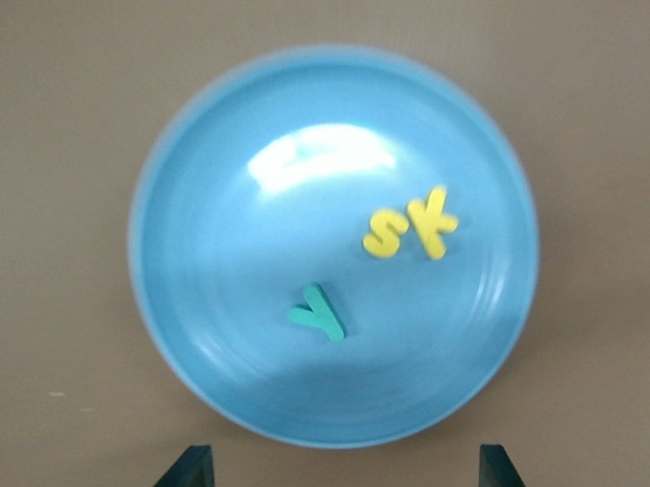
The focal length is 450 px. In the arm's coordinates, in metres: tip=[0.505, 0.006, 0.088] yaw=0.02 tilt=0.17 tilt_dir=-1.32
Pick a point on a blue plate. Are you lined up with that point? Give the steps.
Blue plate: pixel (324, 337)
Going straight down, the gripper lands at: (351, 356)
Error right in the picture ≈ -0.015 m
Error up in the picture ≈ 0.011 m
Picture right, in the arm's axes = (cos(yaw), sin(yaw)) = (cos(0.02), sin(0.02)) = (1.000, 0.020)
Picture up, in the arm's axes = (-sin(yaw), cos(yaw)) = (-0.020, 1.000)
Move = error right × picture right + error up × picture up = -0.015 × (1.000, 0.020) + 0.011 × (-0.020, 1.000) = (-0.015, 0.011) m
New position = tip + move = (0.505, 0.006) + (-0.015, 0.011) = (0.490, 0.017) m
Length of the move = √((-0.015)² + 0.011²) = 0.019 m
Lined up (within 0.02 m)? 0.019 < 0.02, so yes
